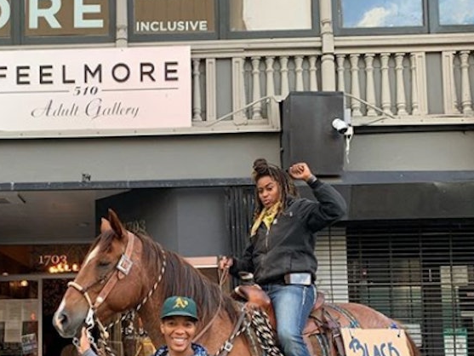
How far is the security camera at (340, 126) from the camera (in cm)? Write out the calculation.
Endpoints: (331, 123), (352, 131)
Physical span ~ 20.8 cm
Span in the image = sqrt((352 - 331)**2 + (131 - 123)**2) = 22 px
Focal length ~ 710 px
Depth = focal length * physical span / span in the image = 710 * 20.8 / 22 = 671.3 cm
